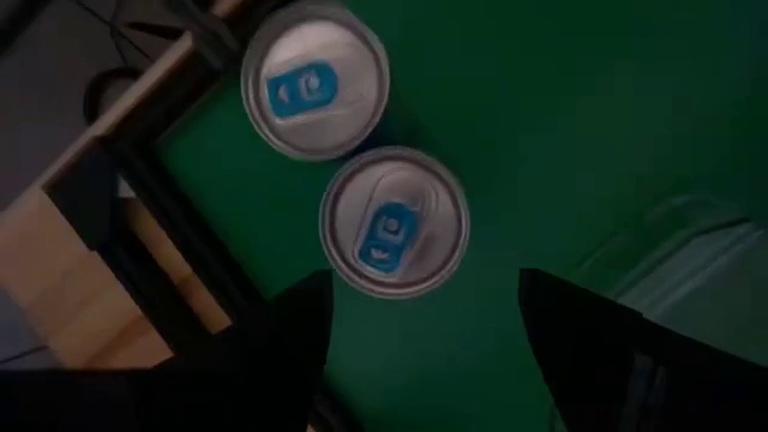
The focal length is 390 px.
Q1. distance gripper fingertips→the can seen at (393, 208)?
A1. Measured at the fingertips, my distance to the can seen at (393, 208) is 0.032 m.

